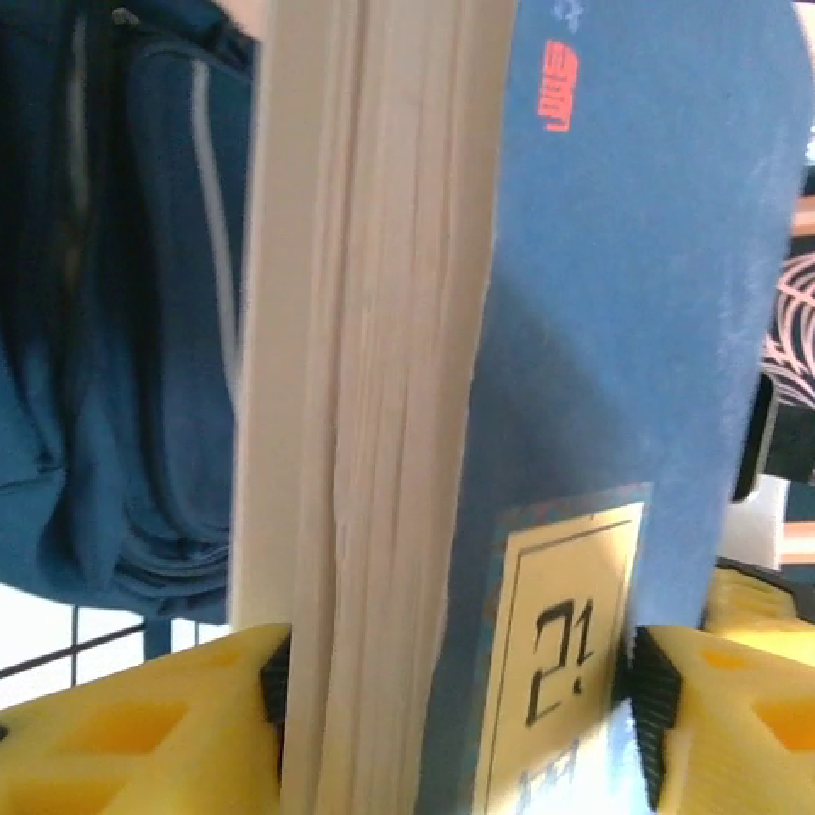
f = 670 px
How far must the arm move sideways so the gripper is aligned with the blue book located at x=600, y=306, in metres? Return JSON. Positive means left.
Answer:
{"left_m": -0.015}
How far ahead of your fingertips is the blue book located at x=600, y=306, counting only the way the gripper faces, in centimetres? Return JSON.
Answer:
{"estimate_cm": 0.8}
